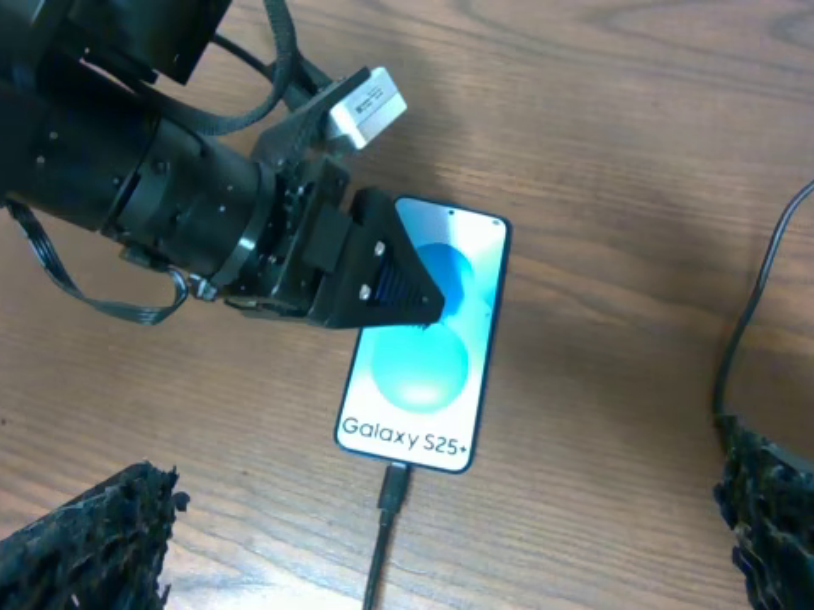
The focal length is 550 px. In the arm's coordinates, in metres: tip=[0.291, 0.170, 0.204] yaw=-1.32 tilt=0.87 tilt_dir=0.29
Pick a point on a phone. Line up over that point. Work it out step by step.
Phone: pixel (418, 380)
Going straight down, the gripper lands at: (447, 542)
Gap right in the image ~ -0.016 m
Gap up in the image ~ 0.084 m
Image right, in the arm's axes = (cos(yaw), sin(yaw)) = (cos(-1.32), sin(-1.32)) = (0.248, -0.969)
Image up, in the arm's axes = (-sin(yaw), cos(yaw)) = (0.969, 0.248)
Move = gap right * image right + gap up * image up = -0.016 * (0.248, -0.969) + 0.084 * (0.969, 0.248) = (0.077, 0.036) m
Goal = tip + move = (0.291, 0.170) + (0.077, 0.036) = (0.368, 0.206) m
Distance to move = sqrt(0.077**2 + 0.036**2) = 0.085 m
Lined up before the move (within 0.02 m)? 0.085 >= 0.02, so no
